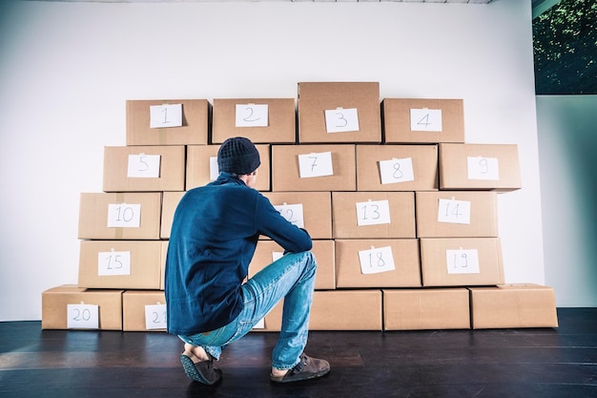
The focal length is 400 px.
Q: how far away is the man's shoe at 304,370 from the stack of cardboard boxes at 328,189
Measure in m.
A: ~1.17 meters
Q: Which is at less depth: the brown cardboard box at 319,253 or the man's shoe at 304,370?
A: the man's shoe
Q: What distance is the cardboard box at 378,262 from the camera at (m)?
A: ~2.62 meters
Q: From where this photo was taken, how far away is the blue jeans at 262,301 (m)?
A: ~1.79 meters
